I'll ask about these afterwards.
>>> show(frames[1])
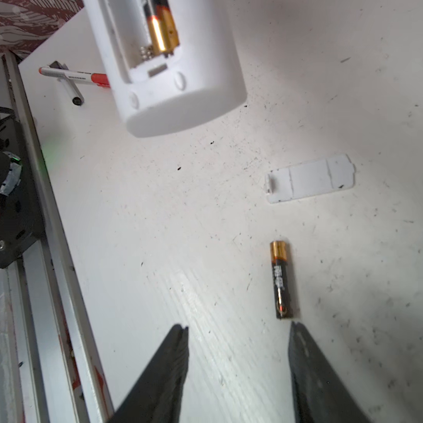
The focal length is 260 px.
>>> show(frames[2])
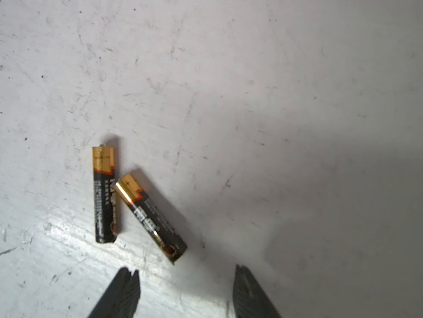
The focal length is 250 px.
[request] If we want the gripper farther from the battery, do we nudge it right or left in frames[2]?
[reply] right
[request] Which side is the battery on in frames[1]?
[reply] right
